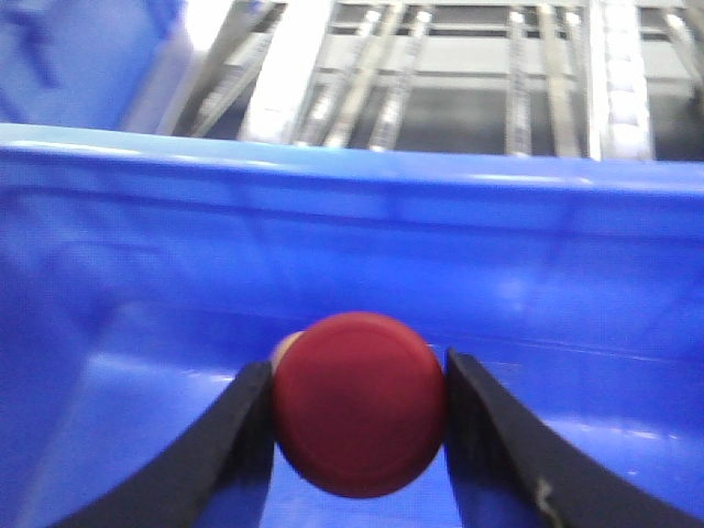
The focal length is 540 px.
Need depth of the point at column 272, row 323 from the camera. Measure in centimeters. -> ~34.8 centimeters
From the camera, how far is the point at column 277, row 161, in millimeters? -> ~215 millimeters
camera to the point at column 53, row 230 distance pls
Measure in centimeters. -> ~29.2 centimeters
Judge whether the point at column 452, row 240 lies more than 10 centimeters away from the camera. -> Yes
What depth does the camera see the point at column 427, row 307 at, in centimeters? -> ~29.6 centimeters
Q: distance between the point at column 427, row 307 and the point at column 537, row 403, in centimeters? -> ~8.3 centimeters
